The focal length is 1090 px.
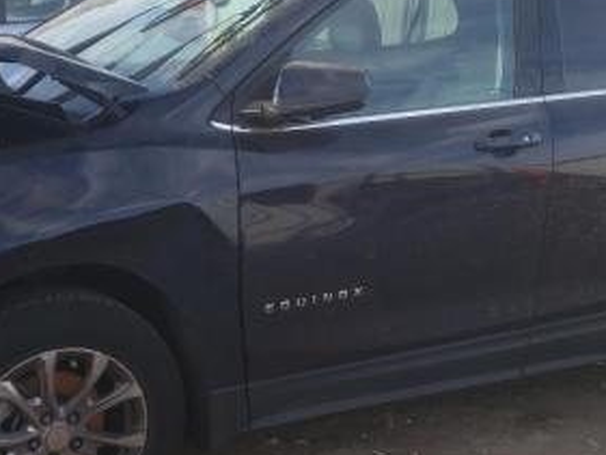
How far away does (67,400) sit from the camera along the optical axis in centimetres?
304

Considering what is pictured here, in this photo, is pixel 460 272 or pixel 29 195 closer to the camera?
pixel 29 195

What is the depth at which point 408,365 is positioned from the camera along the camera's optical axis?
3630 millimetres

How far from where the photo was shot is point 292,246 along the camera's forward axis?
10.8 feet

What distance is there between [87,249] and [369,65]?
3.78ft

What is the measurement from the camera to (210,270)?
3.18 m

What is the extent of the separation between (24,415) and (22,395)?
6 cm

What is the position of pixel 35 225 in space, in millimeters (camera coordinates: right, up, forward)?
(-714, 5, 2891)

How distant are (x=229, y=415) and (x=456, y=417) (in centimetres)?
129

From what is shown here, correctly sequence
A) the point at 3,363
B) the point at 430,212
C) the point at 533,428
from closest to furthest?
the point at 3,363 < the point at 430,212 < the point at 533,428

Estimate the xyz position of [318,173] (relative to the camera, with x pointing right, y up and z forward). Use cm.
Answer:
(4, 16, 332)

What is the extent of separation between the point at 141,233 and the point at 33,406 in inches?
22.2

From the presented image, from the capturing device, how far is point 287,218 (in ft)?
10.7

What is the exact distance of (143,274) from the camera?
3.08 meters

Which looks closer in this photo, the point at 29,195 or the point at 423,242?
the point at 29,195

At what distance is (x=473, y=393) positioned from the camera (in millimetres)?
4556

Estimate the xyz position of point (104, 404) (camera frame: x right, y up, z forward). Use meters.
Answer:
(-0.57, -0.51, 3.08)

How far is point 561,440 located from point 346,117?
162 cm

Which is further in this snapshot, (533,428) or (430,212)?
(533,428)

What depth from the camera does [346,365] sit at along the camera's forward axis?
350cm

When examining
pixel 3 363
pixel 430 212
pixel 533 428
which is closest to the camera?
pixel 3 363

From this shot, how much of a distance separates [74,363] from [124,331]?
0.17 meters

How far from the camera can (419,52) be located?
3662 millimetres
